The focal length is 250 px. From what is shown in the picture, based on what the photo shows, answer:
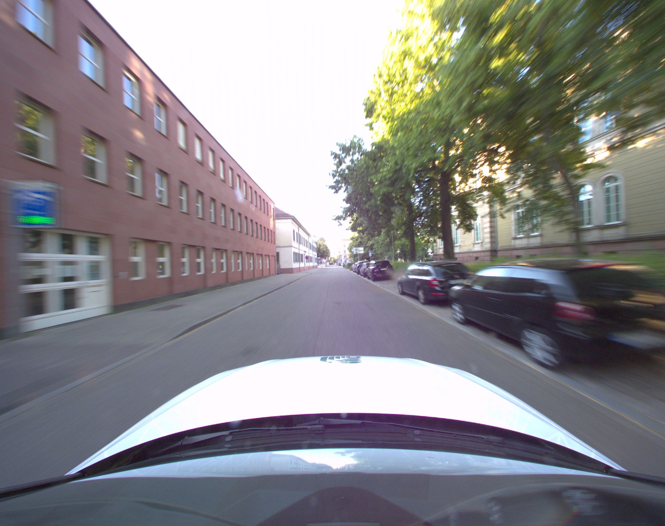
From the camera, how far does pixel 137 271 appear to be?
31.4 feet

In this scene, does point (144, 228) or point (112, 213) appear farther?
point (144, 228)

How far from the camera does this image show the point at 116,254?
26.7 ft

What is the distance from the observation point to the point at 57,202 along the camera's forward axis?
17.9 feet

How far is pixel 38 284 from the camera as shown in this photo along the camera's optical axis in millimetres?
6111

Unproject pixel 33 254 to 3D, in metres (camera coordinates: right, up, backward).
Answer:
(-7.36, 0.17, -6.02)

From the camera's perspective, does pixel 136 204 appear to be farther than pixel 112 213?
Yes

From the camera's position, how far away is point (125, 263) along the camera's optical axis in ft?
27.9

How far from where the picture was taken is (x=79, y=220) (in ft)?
23.0

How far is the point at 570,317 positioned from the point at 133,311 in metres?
11.3

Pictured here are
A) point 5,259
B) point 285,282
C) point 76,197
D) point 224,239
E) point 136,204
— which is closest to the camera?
point 5,259

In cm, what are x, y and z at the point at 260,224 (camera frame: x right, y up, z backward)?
(-784, 376, -2538)

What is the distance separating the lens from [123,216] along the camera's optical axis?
27.8 ft

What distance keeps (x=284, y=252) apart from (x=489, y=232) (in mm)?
26638

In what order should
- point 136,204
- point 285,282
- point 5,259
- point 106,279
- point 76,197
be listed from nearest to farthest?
1. point 5,259
2. point 76,197
3. point 106,279
4. point 136,204
5. point 285,282

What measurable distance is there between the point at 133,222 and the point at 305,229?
136 feet

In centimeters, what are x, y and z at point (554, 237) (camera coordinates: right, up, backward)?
(1836, 202, -2099)

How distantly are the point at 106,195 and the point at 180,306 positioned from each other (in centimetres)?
428

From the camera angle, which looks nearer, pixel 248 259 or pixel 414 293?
pixel 414 293

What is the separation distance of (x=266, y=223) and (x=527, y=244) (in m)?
26.6

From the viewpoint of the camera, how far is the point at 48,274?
640cm

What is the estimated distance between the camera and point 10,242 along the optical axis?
5.44m

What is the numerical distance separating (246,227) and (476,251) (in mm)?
27095
